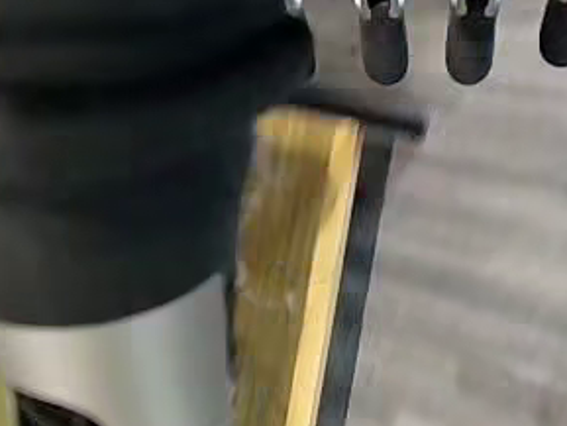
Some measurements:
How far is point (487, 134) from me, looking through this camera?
25.2 inches
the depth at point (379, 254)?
28.2 inches
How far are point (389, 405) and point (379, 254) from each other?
6.9 inches
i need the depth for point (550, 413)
24.1 inches
